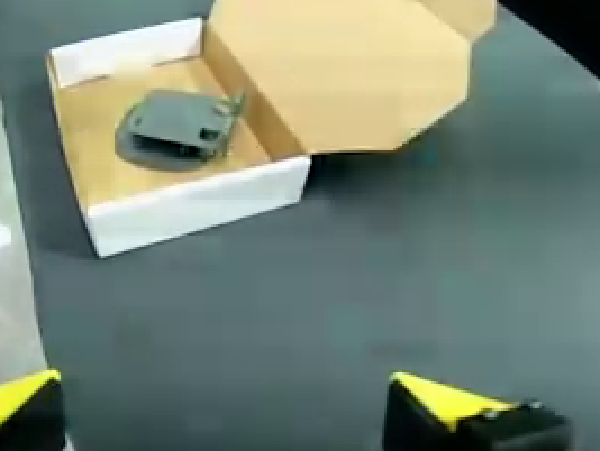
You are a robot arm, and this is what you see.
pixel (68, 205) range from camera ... 29.7 centimetres
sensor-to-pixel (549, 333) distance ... 29.0 centimetres
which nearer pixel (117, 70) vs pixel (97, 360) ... pixel (97, 360)
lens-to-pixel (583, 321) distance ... 30.0 centimetres
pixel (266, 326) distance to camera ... 26.7 centimetres
